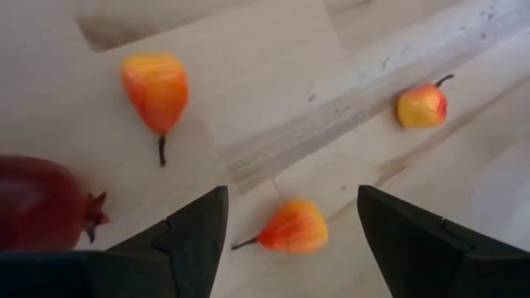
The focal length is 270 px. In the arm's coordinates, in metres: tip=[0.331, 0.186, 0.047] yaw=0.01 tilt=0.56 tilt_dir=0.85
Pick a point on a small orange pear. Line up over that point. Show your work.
Small orange pear: at (291, 228)
Going straight down, the gripper lands at: (254, 186)
Offset right in the image ≈ 0.014 m
Offset up in the image ≈ -0.020 m
Image right, in the arm's axes = (cos(yaw), sin(yaw)) = (cos(0.01), sin(0.01)) = (1.000, 0.010)
Image up, in the arm's axes = (-sin(yaw), cos(yaw)) = (-0.010, 1.000)
Move = offset right · image right + offset up · image up = 0.014 · (1.000, 0.010) + (-0.020) · (-0.010, 1.000) = (0.014, -0.020) m
Goal = tip + move = (0.331, 0.186) + (0.014, -0.020) = (0.345, 0.166) m
Length of the move = √(0.014² + (-0.020)²) = 0.024 m
Lined up to begin with (within 0.02 m)? 0.024 ≥ 0.02, so no
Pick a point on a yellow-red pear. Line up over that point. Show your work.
Yellow-red pear: at (422, 105)
Going straight down, the gripper lands at: (254, 186)
Offset right in the image ≈ 0.106 m
Offset up in the image ≈ 0.051 m
Image right, in the arm's axes = (cos(yaw), sin(yaw)) = (cos(0.01), sin(0.01)) = (1.000, 0.010)
Image up, in the arm's axes = (-sin(yaw), cos(yaw)) = (-0.010, 1.000)
Move = offset right · image right + offset up · image up = 0.106 · (1.000, 0.010) + 0.051 · (-0.010, 1.000) = (0.105, 0.052) m
Goal = tip + move = (0.331, 0.186) + (0.105, 0.052) = (0.436, 0.238) m
Length of the move = √(0.105² + 0.052²) = 0.117 m
Lined up to begin with (within 0.02 m)? 0.117 ≥ 0.02, so no
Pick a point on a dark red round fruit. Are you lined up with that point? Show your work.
Dark red round fruit: at (37, 203)
Going straight down, the gripper lands at: (254, 186)
Offset right in the image ≈ -0.087 m
Offset up in the image ≈ 0.000 m
Image right, in the arm's axes = (cos(yaw), sin(yaw)) = (cos(0.01), sin(0.01)) = (1.000, 0.010)
Image up, in the arm's axes = (-sin(yaw), cos(yaw)) = (-0.010, 1.000)
Move = offset right · image right + offset up · image up = -0.087 · (1.000, 0.010) + 0.000 · (-0.010, 1.000) = (-0.087, -0.001) m
Goal = tip + move = (0.331, 0.186) + (-0.087, -0.001) = (0.244, 0.185) m
Length of the move = √((-0.087)² + (-0.001)²) = 0.087 m
Lined up (within 0.02 m)? 0.087 ≥ 0.02, so no
